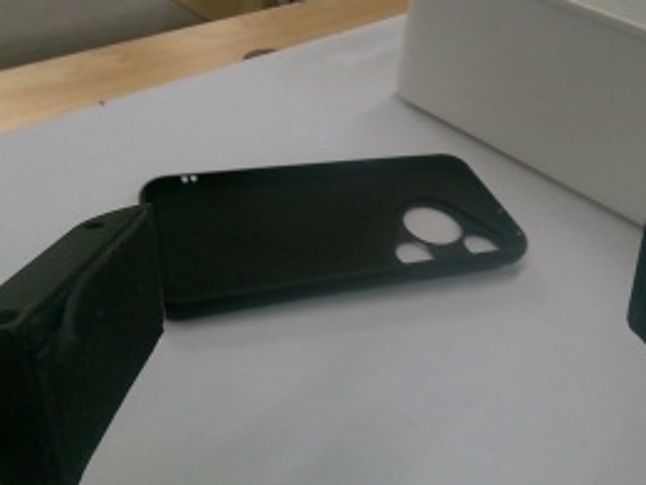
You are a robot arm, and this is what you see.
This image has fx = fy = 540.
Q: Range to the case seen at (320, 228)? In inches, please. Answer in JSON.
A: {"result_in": 9.7}
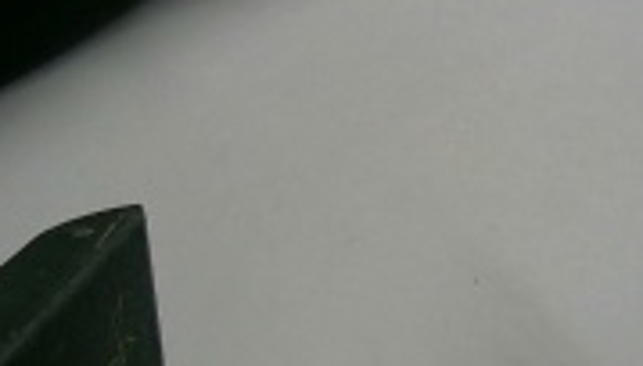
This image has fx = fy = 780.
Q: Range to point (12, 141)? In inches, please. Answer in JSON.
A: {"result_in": 11.8}
